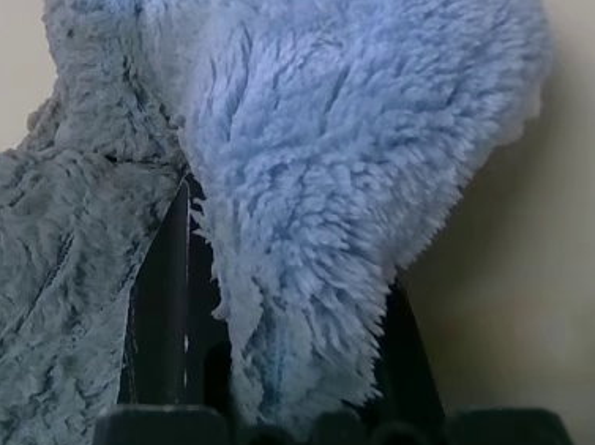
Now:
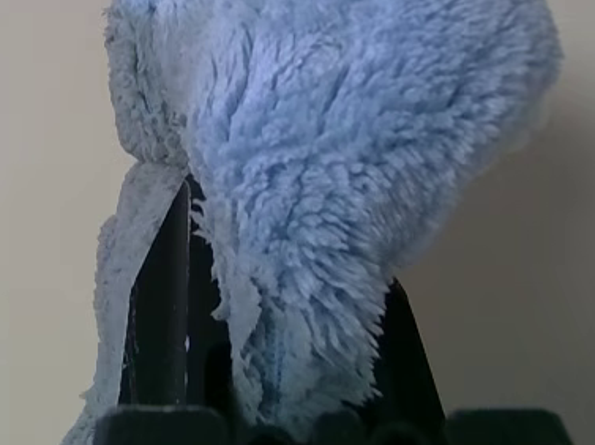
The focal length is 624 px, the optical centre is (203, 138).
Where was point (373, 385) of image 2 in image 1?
on the gripper
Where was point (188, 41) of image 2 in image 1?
moved
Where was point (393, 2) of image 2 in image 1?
moved
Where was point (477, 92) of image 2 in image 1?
moved
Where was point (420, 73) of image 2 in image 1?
moved
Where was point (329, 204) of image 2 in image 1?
moved
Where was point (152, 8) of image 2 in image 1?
moved
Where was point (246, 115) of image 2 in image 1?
moved
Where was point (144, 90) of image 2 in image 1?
moved
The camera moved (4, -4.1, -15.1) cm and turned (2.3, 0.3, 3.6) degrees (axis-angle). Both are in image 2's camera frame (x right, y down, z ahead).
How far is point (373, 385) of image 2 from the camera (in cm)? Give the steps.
Same point in image 1: it moves with the camera, so can't triangulate
Estimated depth ≈ 7.3 cm
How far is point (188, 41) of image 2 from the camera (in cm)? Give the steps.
Same point in image 1: it moved, so can't triangulate
Estimated depth ≈ 9.4 cm
